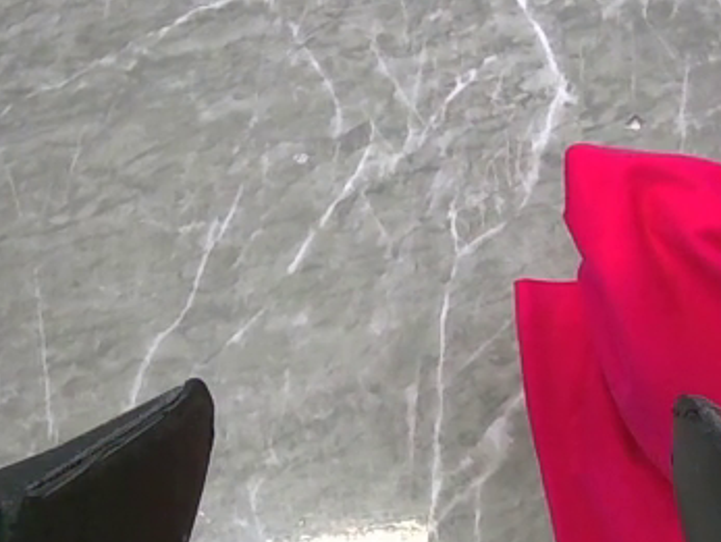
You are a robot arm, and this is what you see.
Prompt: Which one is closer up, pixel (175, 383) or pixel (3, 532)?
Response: pixel (3, 532)

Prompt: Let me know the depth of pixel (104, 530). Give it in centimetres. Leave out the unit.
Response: 11.2

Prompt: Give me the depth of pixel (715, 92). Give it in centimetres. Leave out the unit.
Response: 42.7

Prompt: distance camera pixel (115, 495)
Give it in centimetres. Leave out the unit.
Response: 11.5

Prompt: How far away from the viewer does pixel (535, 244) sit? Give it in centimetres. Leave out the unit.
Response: 40.0

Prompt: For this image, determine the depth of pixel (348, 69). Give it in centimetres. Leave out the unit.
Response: 46.2

